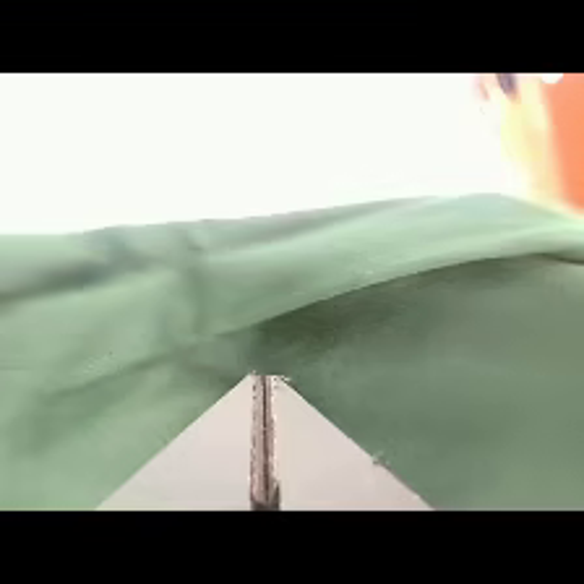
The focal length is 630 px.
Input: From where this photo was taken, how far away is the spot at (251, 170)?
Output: 41.1 centimetres
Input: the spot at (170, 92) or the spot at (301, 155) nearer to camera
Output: the spot at (170, 92)
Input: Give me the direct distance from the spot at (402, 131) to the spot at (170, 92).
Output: 29.9 centimetres
